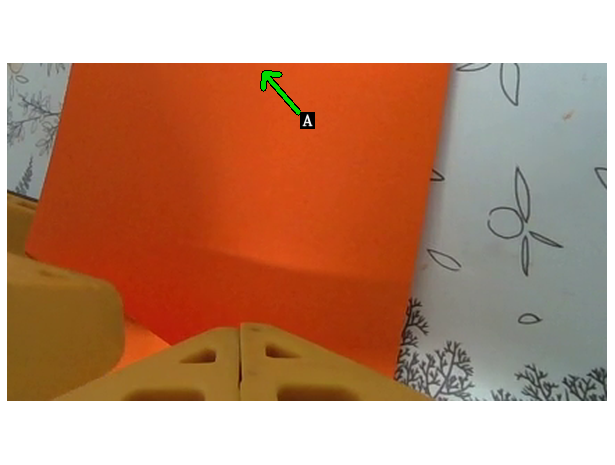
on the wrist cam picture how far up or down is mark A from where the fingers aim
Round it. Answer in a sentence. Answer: In the tool frame, the up-or-down offset from the tool line to mark A is 3 centimeters up.
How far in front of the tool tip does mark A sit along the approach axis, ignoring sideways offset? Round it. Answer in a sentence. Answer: The approach depth from the fingertips to mark A is about 6 centimeters.
